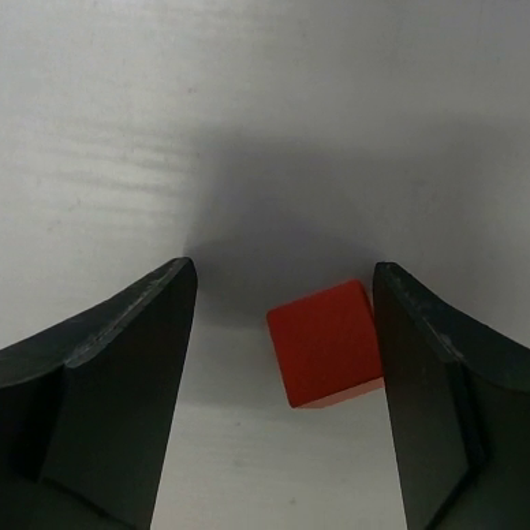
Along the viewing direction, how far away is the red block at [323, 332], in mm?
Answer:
Approx. 145 millimetres.
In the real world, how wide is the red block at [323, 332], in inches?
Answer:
Approx. 1.1 inches.
